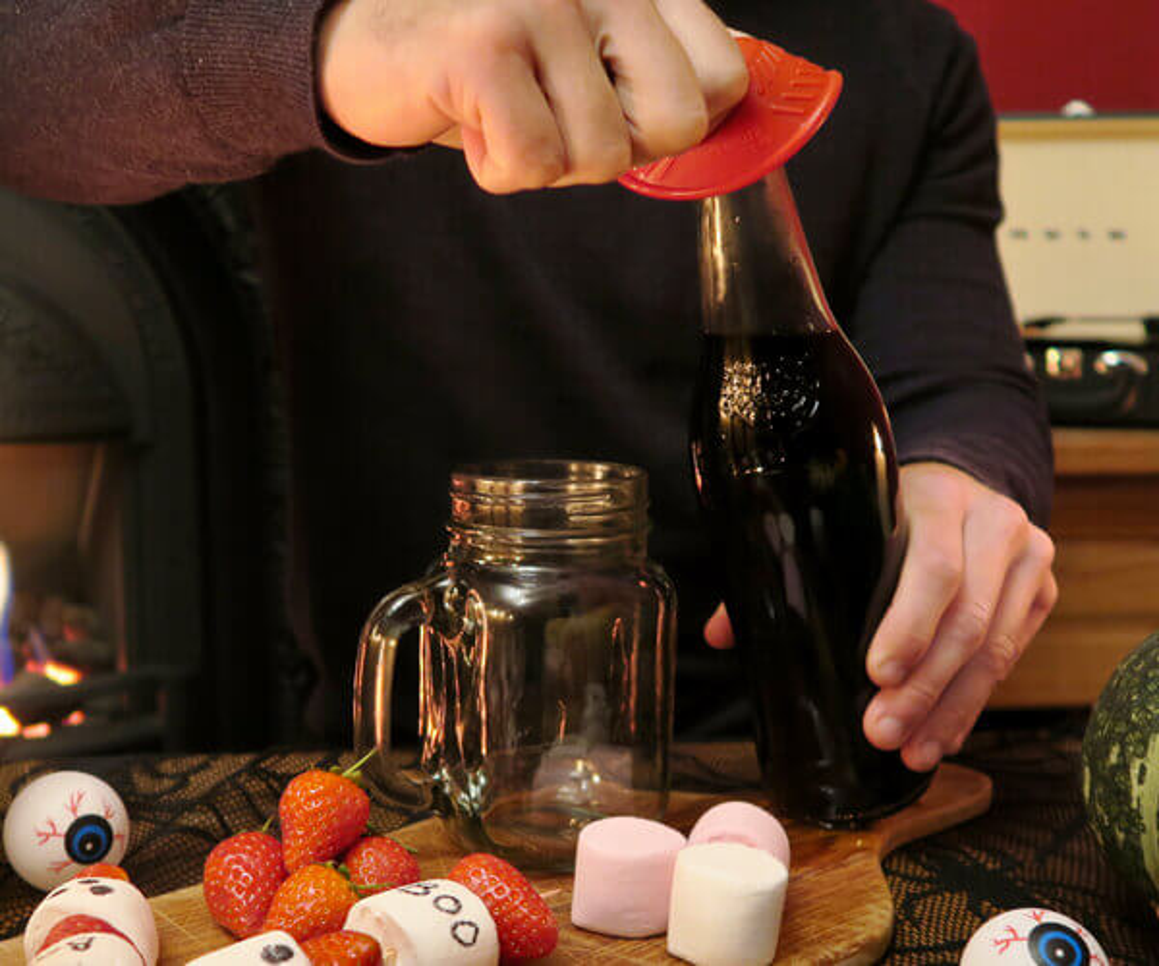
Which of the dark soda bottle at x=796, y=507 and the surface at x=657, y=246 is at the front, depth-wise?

The dark soda bottle at x=796, y=507

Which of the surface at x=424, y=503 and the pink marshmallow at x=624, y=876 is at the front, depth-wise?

The pink marshmallow at x=624, y=876

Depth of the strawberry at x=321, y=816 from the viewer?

Roughly 56.9 cm

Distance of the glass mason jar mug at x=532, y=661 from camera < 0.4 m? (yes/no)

No

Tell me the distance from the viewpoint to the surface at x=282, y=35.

Roughly 56.0 cm

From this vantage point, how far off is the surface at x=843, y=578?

Roughly 61.2 cm

